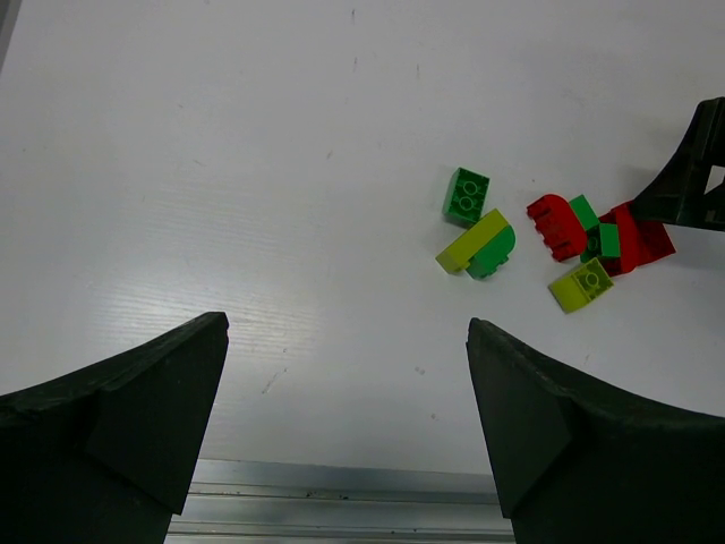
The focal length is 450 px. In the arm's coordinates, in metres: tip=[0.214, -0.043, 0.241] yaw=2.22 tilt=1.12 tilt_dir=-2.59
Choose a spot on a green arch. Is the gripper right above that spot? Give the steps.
Green arch: pixel (496, 256)
Spot straight below the gripper: (305, 358)
Offset right in the image: about 0.161 m
Offset up in the image: about 0.088 m
Image right, in the arm's axes = (cos(yaw), sin(yaw)) = (cos(2.22), sin(2.22)) = (-0.605, 0.797)
Image up, in the arm's axes = (-sin(yaw), cos(yaw)) = (-0.797, -0.605)
Move = offset right * image right + offset up * image up = 0.161 * (-0.605, 0.797) + 0.088 * (-0.797, -0.605) = (-0.168, 0.075) m
Target = tip + move = (0.214, -0.043) + (-0.168, 0.075) = (0.046, 0.032) m
Length of the move = sqrt((-0.168)^2 + 0.075^2) = 0.184 m
Lined up (within 0.02 m)? 0.184 >= 0.02, so no
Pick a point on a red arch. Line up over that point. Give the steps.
Red arch: pixel (554, 226)
Spot straight below the gripper: (305, 358)
Offset right in the image: about 0.223 m
Offset up in the image: about 0.122 m
Image right, in the arm's axes = (cos(yaw), sin(yaw)) = (cos(2.22), sin(2.22)) = (-0.605, 0.797)
Image up, in the arm's axes = (-sin(yaw), cos(yaw)) = (-0.797, -0.605)
Move = offset right * image right + offset up * image up = 0.223 * (-0.605, 0.797) + 0.122 * (-0.797, -0.605) = (-0.232, 0.104) m
Target = tip + move = (0.214, -0.043) + (-0.232, 0.104) = (-0.018, 0.061) m
Length of the move = sqrt((-0.232)^2 + 0.104^2) = 0.254 m
Already lined up (within 0.02 m)? 0.254 >= 0.02, so no
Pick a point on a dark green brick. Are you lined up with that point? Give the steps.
Dark green brick: pixel (466, 194)
Spot straight below the gripper: (305, 358)
Offset right in the image: about 0.140 m
Offset up in the image: about 0.148 m
Image right, in the arm's axes = (cos(yaw), sin(yaw)) = (cos(2.22), sin(2.22)) = (-0.605, 0.797)
Image up, in the arm's axes = (-sin(yaw), cos(yaw)) = (-0.797, -0.605)
Move = offset right * image right + offset up * image up = 0.140 * (-0.605, 0.797) + 0.148 * (-0.797, -0.605) = (-0.203, 0.022) m
Target = tip + move = (0.214, -0.043) + (-0.203, 0.022) = (0.011, -0.021) m
Length of the move = sqrt((-0.203)^2 + 0.022^2) = 0.204 m
Lined up (within 0.02 m)? 0.204 >= 0.02, so no
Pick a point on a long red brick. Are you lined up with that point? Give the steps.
Long red brick: pixel (642, 240)
Spot straight below the gripper: (305, 358)
Offset right in the image: about 0.317 m
Offset up in the image: about 0.113 m
Image right, in the arm's axes = (cos(yaw), sin(yaw)) = (cos(2.22), sin(2.22)) = (-0.605, 0.797)
Image up, in the arm's axes = (-sin(yaw), cos(yaw)) = (-0.797, -0.605)
Move = offset right * image right + offset up * image up = 0.317 * (-0.605, 0.797) + 0.113 * (-0.797, -0.605) = (-0.282, 0.184) m
Target = tip + move = (0.214, -0.043) + (-0.282, 0.184) = (-0.068, 0.141) m
Length of the move = sqrt((-0.282)^2 + 0.184^2) = 0.337 m
Lined up (within 0.02 m)? 0.337 >= 0.02, so no
